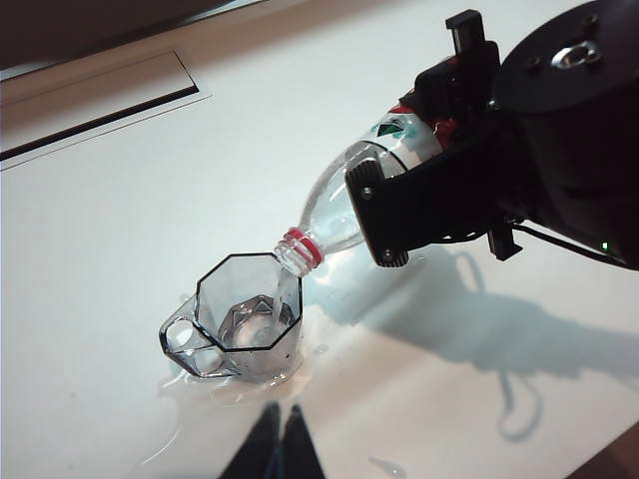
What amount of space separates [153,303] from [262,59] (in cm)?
37.3

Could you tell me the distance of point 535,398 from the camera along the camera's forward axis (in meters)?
0.396

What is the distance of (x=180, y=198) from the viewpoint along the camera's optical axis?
0.502 meters

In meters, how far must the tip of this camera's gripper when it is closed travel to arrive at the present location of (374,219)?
0.179

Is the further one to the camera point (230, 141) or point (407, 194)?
point (230, 141)

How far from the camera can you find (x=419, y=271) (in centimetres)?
45.9

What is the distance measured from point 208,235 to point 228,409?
0.180 metres

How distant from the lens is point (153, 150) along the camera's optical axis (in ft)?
1.763

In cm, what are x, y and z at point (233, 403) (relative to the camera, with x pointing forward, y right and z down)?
(38.9, -8.1, 14.0)

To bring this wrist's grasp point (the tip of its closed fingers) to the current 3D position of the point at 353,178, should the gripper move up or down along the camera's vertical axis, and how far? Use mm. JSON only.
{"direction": "up", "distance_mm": 73}

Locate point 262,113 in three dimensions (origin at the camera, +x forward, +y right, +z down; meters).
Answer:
(0.573, -0.083, -0.161)

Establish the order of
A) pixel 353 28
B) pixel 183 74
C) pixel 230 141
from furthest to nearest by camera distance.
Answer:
pixel 353 28 → pixel 183 74 → pixel 230 141

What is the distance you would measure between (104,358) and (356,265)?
249 millimetres

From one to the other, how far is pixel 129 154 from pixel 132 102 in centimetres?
8.9

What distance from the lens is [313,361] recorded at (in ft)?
1.344

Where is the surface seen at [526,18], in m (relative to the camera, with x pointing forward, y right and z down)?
(0.687, 0.299, -0.336)

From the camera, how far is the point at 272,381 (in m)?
0.400

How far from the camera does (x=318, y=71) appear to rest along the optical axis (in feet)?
2.025

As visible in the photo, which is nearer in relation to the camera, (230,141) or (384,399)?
(384,399)

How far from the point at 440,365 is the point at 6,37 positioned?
2.054ft

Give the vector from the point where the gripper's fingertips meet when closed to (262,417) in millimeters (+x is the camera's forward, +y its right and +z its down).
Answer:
(288, -46, 111)

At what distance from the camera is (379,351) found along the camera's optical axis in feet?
1.363

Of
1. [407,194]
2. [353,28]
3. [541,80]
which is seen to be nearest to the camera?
[541,80]

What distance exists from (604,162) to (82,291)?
0.443 metres

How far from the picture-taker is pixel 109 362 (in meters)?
0.406

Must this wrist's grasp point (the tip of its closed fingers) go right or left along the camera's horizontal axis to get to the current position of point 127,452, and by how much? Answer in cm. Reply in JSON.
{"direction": "left", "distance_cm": 15.3}

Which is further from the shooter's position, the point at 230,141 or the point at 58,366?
the point at 230,141
